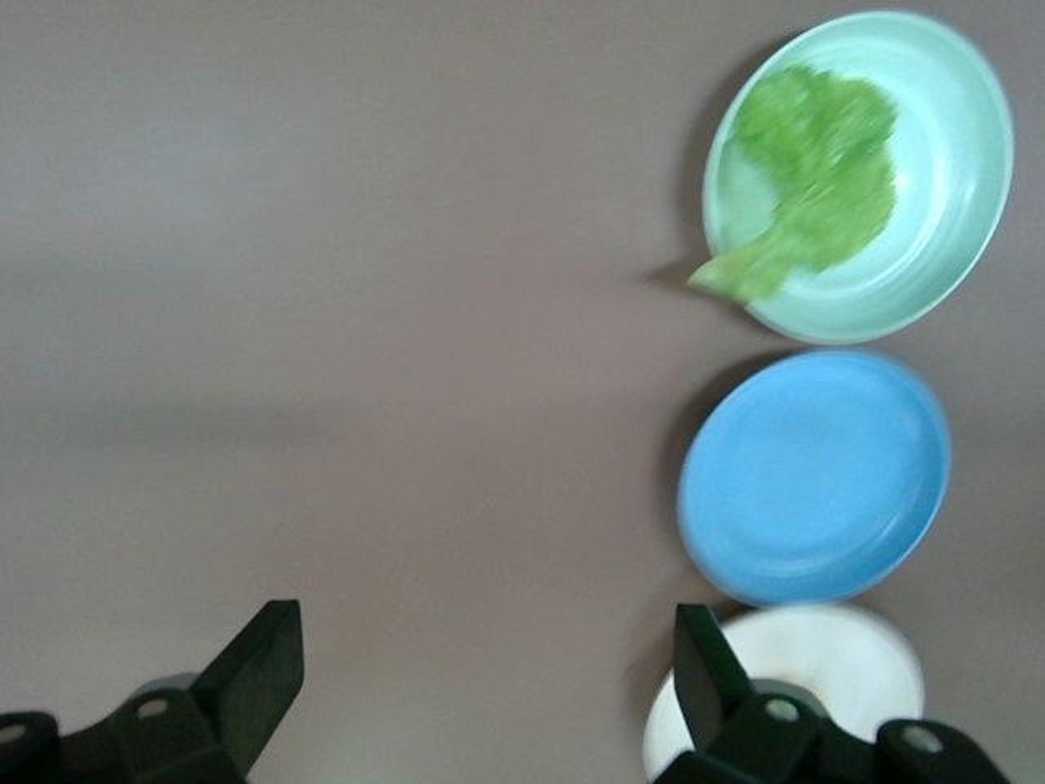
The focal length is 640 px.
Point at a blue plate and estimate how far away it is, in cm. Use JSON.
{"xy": [813, 474], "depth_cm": 47.3}
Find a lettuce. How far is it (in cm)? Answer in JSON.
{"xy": [813, 129], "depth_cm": 39.3}
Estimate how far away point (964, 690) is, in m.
0.544
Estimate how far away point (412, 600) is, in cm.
48.8
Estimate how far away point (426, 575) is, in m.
0.483
